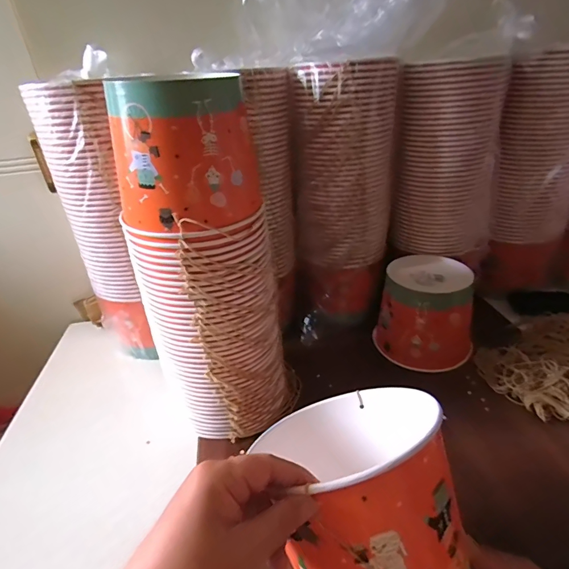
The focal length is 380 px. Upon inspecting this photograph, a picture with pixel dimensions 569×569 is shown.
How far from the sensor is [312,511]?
0.24 metres

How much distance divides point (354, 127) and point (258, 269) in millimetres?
273

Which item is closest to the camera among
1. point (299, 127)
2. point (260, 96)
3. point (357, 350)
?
point (260, 96)

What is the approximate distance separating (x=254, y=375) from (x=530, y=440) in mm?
366

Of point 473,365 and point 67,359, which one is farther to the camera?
point 67,359

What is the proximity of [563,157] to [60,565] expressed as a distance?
2.906 ft

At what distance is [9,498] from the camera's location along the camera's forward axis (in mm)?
465

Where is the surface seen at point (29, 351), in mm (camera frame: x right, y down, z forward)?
(-674, 179, 1013)

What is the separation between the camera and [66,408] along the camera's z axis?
602 millimetres

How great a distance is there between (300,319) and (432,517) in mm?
479

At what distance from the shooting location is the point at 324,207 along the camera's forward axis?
0.62 meters

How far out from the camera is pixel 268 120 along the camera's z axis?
1.749ft

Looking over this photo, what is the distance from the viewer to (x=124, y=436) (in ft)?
1.78

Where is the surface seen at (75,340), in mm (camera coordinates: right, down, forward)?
(-403, 108, 738)

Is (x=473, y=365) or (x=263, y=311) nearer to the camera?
(x=263, y=311)

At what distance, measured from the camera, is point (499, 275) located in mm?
754

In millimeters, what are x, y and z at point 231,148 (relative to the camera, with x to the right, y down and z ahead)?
(-52, -133, 374)

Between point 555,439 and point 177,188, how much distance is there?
54.8 centimetres

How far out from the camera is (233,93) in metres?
0.37

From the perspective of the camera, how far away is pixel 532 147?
2.039 ft

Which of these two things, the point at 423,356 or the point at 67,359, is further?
the point at 67,359

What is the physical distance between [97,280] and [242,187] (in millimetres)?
343

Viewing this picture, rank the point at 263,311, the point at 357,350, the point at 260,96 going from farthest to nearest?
the point at 357,350 → the point at 260,96 → the point at 263,311
